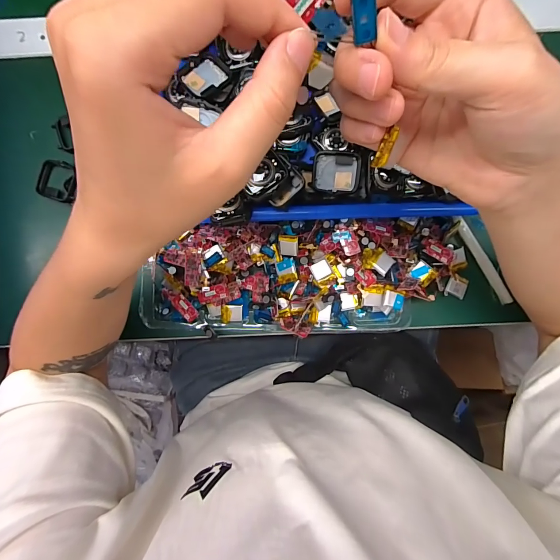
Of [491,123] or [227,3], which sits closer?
[227,3]

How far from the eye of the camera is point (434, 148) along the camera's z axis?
17.1cm

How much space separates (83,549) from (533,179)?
12.12 inches

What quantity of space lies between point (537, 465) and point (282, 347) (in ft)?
1.143

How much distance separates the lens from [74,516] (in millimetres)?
198

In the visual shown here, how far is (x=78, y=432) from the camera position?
231mm

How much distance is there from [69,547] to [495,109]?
0.976 feet

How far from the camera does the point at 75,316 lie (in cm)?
19.9

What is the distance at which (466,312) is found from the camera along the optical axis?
32.9 centimetres

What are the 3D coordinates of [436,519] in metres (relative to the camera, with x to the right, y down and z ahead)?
(0.096, 0.147, 0.205)

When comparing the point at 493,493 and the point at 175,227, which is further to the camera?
the point at 493,493

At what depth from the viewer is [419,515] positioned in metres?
0.211

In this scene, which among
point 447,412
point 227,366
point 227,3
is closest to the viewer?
point 227,3

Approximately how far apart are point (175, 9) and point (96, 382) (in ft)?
0.879

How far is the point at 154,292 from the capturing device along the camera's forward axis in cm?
32.7

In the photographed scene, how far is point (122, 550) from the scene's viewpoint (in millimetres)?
199

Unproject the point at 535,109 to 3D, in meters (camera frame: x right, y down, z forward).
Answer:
(0.095, -0.064, 0.125)

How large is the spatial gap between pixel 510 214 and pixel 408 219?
0.451ft

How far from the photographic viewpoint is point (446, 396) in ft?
1.359

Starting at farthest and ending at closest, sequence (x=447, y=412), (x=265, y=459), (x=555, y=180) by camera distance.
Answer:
1. (x=447, y=412)
2. (x=265, y=459)
3. (x=555, y=180)

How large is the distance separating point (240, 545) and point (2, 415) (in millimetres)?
190

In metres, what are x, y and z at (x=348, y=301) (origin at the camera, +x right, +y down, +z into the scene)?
(0.067, 0.021, 0.328)

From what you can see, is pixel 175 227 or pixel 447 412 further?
pixel 447 412
